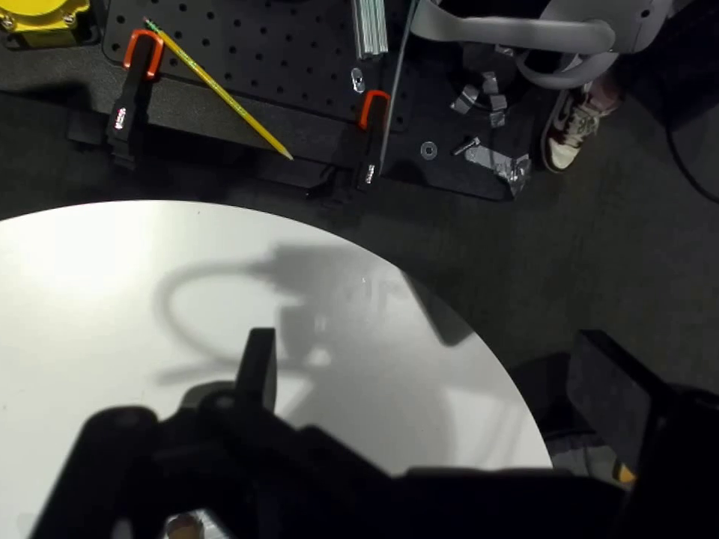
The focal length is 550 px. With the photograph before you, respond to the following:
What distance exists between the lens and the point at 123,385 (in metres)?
0.54

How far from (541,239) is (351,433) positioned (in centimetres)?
117.3

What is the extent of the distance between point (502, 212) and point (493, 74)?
0.98m

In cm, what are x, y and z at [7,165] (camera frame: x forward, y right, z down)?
(114.3, -76.3, -22.5)

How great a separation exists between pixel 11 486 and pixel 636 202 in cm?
173.0

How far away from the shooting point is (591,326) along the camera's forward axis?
1696mm

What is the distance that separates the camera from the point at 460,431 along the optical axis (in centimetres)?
65.9

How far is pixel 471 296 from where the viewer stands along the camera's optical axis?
5.144 feet

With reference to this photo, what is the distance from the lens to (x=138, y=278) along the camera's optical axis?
0.54m

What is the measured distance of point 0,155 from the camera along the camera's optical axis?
1.14 metres

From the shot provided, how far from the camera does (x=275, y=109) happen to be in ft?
1.84

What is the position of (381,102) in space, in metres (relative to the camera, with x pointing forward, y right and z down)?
(0.580, 0.023, -0.175)

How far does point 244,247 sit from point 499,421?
1.216 ft

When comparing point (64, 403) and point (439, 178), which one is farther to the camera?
point (439, 178)

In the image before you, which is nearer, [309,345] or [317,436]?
[317,436]

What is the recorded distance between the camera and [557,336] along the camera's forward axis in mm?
1662

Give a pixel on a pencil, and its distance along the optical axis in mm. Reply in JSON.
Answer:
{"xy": [222, 92], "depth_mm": 536}

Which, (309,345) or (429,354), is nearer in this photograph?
(309,345)

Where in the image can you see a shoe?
(571, 132)
